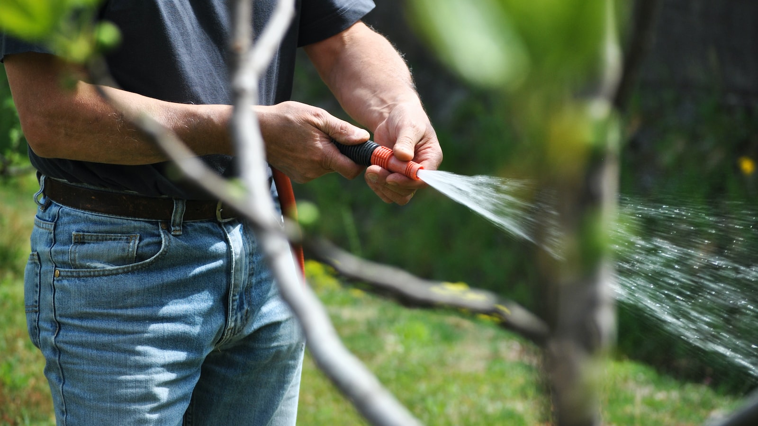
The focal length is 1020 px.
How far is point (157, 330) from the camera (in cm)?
136.2
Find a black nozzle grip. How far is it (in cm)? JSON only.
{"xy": [358, 152], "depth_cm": 141.6}
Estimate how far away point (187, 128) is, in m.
1.31
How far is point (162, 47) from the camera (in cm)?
134.3
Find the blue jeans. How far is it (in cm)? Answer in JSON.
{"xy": [158, 321], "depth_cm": 136.4}
